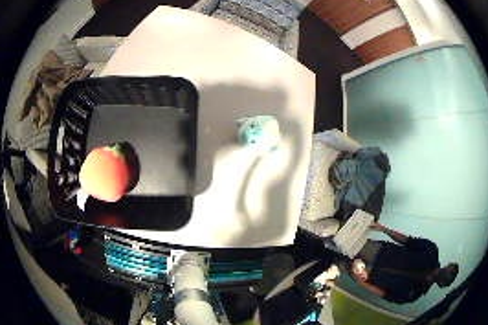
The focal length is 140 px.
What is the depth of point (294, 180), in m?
0.500
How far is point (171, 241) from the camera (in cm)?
31.9
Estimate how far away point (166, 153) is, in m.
0.324
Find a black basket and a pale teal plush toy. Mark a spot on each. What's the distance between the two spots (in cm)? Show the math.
Black basket: at (153, 109), depth ≈ 30.9 cm
Pale teal plush toy: at (257, 134), depth ≈ 35.1 cm
Gap across the image ≈ 29.1 cm
Depth gap = 35.1 − 30.9 = 4.2 cm
Distance = √(gap across the image² + depth gap²) = √(29.1² + 4.2²) = 29.4 cm
